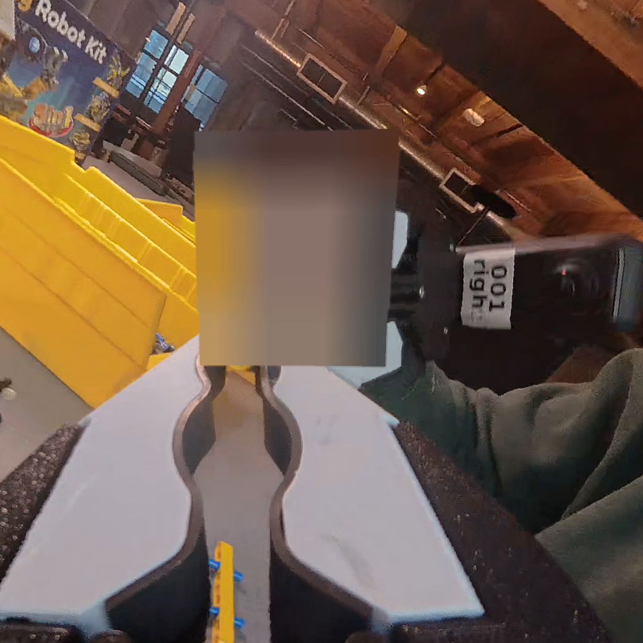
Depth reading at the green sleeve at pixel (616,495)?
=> 33.7 centimetres
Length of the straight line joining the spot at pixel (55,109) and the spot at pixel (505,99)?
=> 425.4 centimetres
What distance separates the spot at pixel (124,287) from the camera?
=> 29.8 centimetres
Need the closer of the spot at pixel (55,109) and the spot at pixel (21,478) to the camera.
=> the spot at pixel (21,478)
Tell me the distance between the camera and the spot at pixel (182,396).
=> 10.0 centimetres
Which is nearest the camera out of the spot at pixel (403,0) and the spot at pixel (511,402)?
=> the spot at pixel (511,402)
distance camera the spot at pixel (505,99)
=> 425.4 centimetres
